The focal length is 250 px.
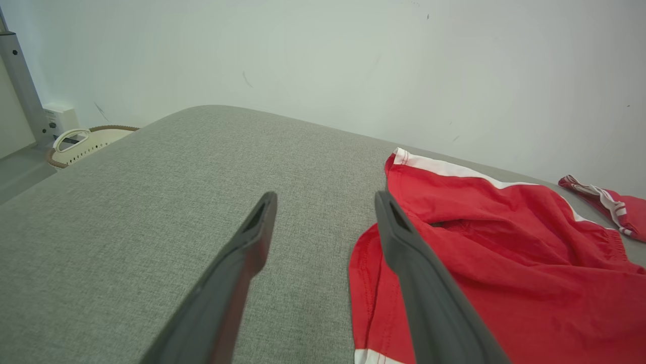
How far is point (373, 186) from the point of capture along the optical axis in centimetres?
30.2

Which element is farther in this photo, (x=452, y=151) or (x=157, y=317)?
(x=452, y=151)

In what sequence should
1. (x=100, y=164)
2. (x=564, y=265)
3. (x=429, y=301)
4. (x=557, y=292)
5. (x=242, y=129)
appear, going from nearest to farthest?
(x=429, y=301), (x=557, y=292), (x=564, y=265), (x=100, y=164), (x=242, y=129)

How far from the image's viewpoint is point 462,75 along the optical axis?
558mm

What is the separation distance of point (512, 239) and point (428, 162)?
13.4 centimetres

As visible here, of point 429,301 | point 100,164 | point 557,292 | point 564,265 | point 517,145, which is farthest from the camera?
point 517,145

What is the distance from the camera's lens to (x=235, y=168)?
0.288 metres

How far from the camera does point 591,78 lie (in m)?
0.529

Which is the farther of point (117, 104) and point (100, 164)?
point (117, 104)

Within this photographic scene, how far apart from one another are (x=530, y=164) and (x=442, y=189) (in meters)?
0.526

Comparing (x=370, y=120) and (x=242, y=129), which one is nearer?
(x=242, y=129)

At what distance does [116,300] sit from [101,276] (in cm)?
2.4

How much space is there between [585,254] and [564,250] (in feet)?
0.056

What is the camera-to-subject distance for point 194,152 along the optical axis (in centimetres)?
30.8

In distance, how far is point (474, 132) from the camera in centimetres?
61.4

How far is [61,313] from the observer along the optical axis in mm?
151

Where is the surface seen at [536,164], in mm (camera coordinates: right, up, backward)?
(567, 25, -634)

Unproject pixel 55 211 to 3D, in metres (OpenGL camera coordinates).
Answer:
(-0.240, -0.034, -0.210)

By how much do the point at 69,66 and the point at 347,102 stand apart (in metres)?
0.760

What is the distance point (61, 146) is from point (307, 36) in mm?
693

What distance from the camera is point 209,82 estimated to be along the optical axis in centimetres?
62.2

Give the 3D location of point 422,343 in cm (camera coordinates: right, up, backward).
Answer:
(2.5, -4.3, -6.1)

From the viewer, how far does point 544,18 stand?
1.608 ft
